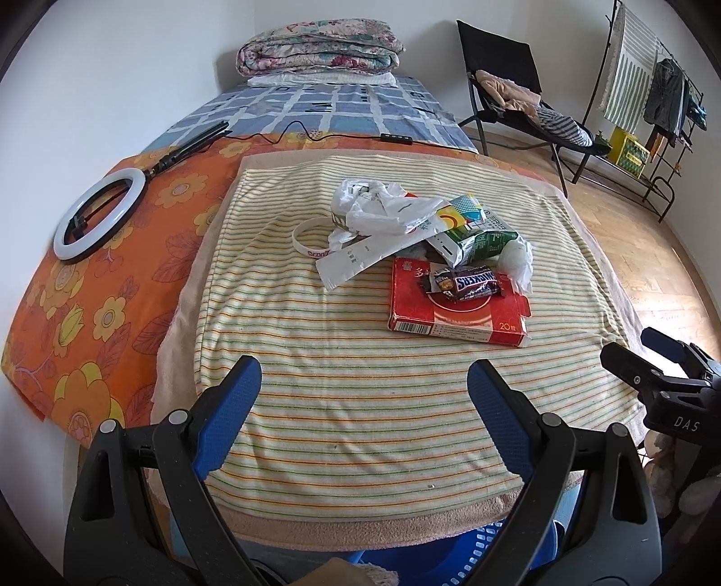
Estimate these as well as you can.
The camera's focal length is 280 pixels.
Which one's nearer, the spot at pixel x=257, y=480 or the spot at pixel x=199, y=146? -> the spot at pixel x=257, y=480
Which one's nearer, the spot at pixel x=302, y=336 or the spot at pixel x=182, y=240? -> the spot at pixel x=302, y=336
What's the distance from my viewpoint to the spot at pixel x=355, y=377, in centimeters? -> 22.0 centimeters
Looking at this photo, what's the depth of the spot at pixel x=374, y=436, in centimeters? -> 19.4 centimeters
